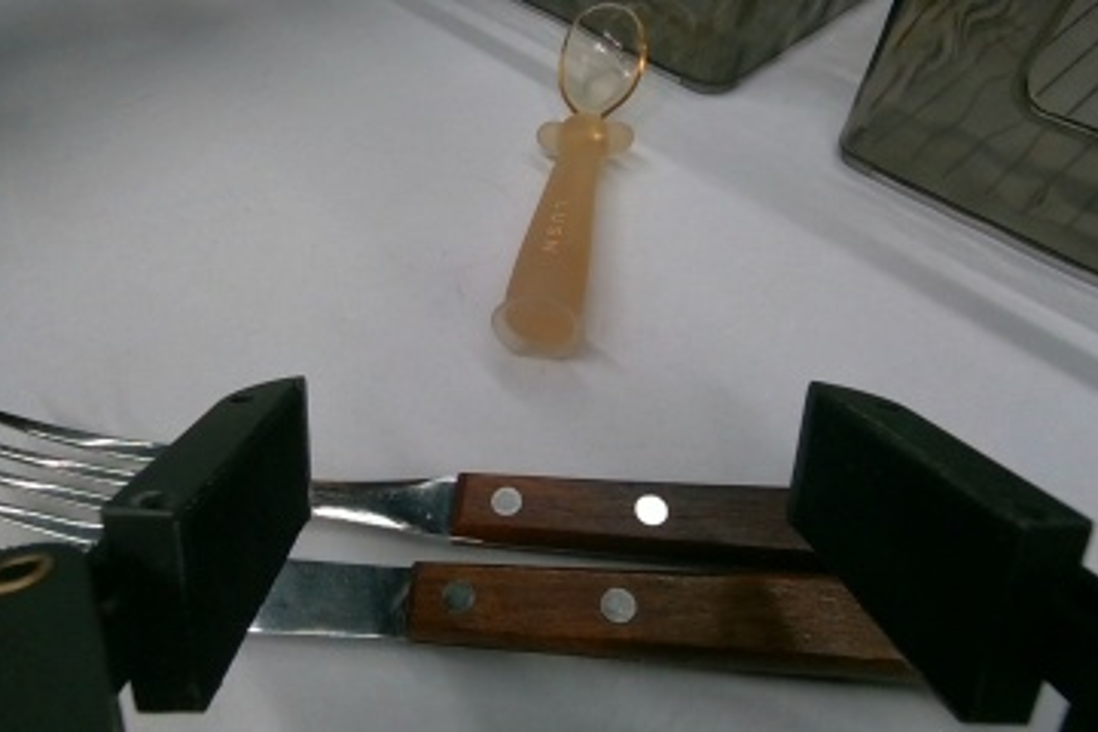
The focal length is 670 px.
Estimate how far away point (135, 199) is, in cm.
20.1
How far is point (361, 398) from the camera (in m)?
0.151
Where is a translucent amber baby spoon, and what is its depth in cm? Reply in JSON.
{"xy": [605, 50], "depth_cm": 22.6}
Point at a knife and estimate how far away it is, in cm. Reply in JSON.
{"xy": [742, 620], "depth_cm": 10.9}
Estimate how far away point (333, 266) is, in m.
0.176
